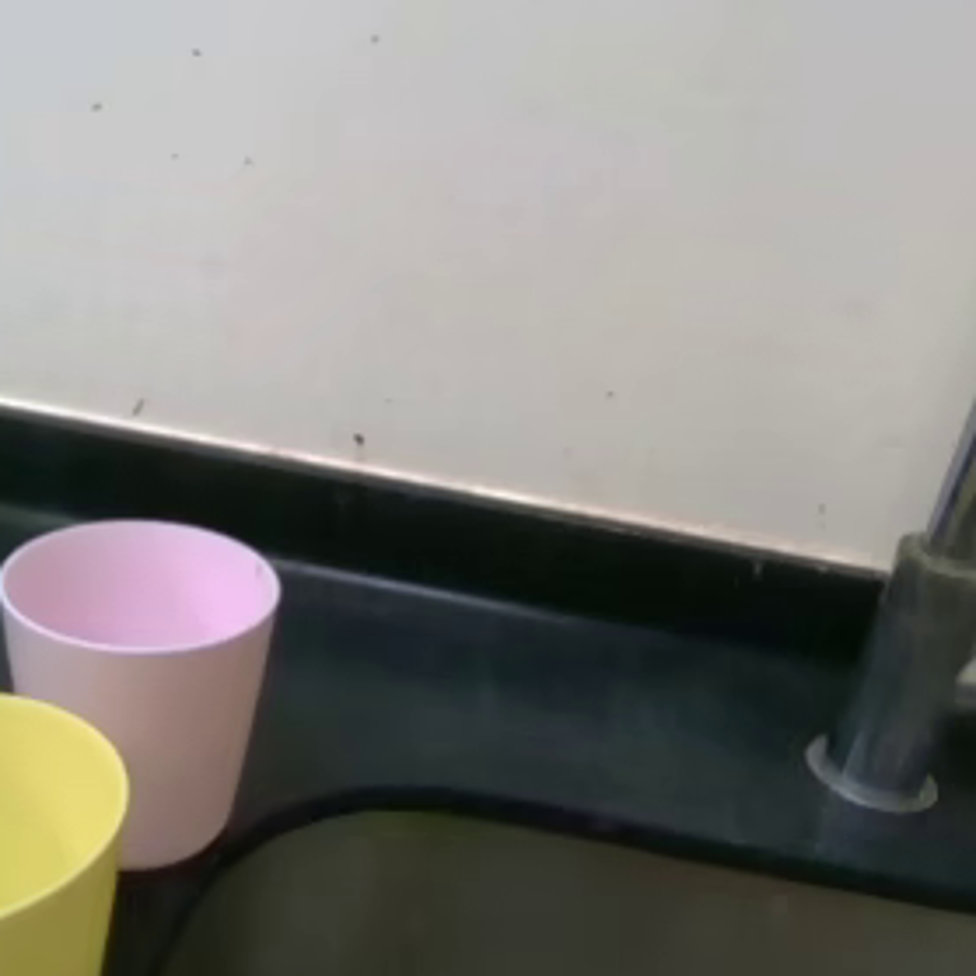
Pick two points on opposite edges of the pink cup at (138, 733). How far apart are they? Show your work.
Physical size ~ 10.2 cm
Edge pixels: (138, 522), (138, 865)
Size in pixels = 865 - 522 = 343 px
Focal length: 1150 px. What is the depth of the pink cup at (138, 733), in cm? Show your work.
Distance from the camera = focal length * physical size / size in pixels = 1150 * 10.2 / 343 = 34.2 cm
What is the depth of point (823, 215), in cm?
44.5
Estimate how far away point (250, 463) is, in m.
0.49
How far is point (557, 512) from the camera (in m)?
0.49
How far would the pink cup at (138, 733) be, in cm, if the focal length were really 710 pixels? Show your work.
Distance from the camera = focal length * physical size / size in pixels = 710 * 10.2 / 343 = 21.1 cm
